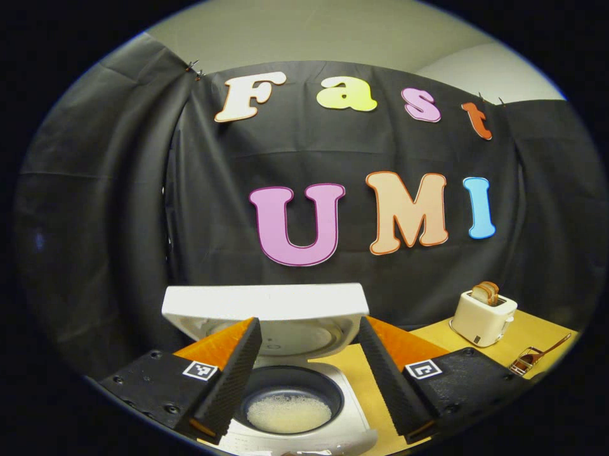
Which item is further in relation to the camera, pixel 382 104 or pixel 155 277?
pixel 382 104

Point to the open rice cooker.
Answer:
[298,405]

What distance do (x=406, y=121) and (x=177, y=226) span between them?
878 mm

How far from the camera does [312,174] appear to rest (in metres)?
0.598

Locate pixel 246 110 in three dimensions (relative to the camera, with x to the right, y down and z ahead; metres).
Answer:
(-0.212, -0.481, 0.594)

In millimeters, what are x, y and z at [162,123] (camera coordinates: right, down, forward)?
(-475, -397, 457)

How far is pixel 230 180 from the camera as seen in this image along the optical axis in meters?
0.610

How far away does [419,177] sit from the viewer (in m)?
0.582

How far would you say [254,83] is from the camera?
1.929 feet

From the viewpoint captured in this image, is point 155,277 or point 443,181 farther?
point 443,181

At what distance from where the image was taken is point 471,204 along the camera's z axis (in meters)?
0.575

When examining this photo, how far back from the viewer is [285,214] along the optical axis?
613 mm

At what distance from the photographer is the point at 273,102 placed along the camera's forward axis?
23.27 inches

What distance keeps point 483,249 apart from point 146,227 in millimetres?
1169

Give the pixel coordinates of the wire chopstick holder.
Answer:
(522, 364)

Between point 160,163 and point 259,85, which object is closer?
point 160,163

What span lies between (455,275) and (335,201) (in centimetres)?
56.6

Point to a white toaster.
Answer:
(482,316)

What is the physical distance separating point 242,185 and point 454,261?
815 millimetres

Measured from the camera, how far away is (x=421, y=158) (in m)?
0.578
